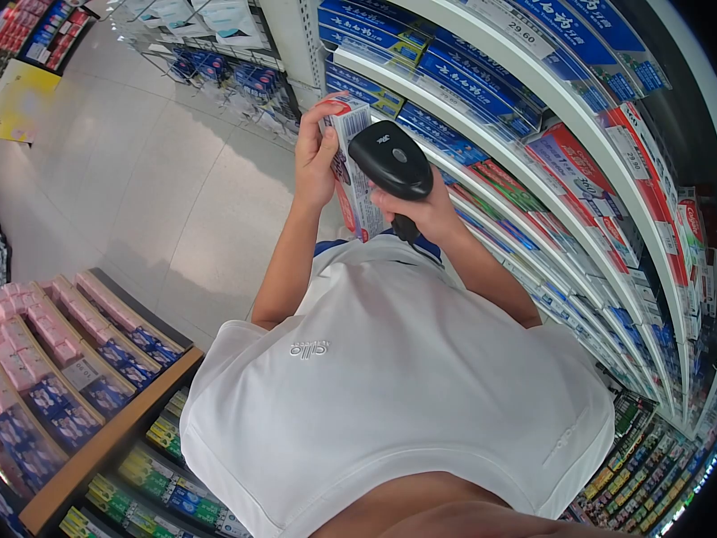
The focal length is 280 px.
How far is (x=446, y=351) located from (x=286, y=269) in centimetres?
26.3

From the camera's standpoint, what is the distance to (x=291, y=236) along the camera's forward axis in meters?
0.37

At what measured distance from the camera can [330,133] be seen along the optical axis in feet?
0.93

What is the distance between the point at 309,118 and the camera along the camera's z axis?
268mm

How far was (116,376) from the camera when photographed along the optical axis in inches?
31.89

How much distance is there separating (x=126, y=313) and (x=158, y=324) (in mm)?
235

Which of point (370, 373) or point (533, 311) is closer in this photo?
point (370, 373)

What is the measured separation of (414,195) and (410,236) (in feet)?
0.37

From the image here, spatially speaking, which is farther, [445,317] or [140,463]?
[140,463]

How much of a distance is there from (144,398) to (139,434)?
168mm

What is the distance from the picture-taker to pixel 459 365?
0.672 ft

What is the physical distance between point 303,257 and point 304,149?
16.4 centimetres

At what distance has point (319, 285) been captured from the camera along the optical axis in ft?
1.35

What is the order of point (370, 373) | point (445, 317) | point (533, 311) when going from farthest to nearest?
point (533, 311), point (445, 317), point (370, 373)

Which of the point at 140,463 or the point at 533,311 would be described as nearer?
the point at 533,311

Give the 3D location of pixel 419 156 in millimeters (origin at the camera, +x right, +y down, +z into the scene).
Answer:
(63, -113, 260)

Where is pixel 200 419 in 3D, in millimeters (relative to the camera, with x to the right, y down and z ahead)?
(-128, 127, 177)

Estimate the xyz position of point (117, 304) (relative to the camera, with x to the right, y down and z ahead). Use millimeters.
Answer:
(-1474, 227, 1212)

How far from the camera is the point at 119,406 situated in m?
0.70

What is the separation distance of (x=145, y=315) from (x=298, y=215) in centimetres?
163.3

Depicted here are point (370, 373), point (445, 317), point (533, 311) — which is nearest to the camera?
point (370, 373)

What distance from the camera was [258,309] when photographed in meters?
0.42

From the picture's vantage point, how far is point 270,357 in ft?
0.77
